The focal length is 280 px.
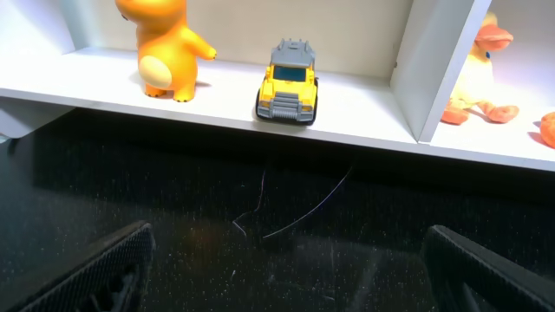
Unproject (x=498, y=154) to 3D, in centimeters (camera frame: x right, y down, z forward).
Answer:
(22.9, -0.2, 28.1)

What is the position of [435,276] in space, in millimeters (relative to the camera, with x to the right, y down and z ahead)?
(53, 39, 90)

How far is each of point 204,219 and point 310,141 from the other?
21.8cm

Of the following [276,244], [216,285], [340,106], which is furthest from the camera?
[340,106]

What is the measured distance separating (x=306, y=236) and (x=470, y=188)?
249 mm

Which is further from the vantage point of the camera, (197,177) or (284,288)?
(197,177)

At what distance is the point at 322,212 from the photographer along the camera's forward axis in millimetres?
326

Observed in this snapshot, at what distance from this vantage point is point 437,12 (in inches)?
11.16

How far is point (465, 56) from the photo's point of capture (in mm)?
237

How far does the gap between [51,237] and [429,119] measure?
0.394 metres

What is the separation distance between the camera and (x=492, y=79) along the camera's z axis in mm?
328

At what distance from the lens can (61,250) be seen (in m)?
0.267

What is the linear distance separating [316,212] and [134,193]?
216mm

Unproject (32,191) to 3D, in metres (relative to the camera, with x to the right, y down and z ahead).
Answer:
(-0.281, 0.042, 0.327)

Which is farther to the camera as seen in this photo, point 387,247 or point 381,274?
point 387,247

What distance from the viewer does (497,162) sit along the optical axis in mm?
284

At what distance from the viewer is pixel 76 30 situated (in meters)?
0.475

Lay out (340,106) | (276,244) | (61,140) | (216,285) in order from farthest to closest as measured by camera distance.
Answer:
1. (61,140)
2. (340,106)
3. (276,244)
4. (216,285)

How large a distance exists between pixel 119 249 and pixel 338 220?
0.884 feet

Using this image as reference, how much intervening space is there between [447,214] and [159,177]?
36.0 centimetres

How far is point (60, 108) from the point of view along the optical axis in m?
0.458

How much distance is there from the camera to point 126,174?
1.191ft

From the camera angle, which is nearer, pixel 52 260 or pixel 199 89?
pixel 52 260
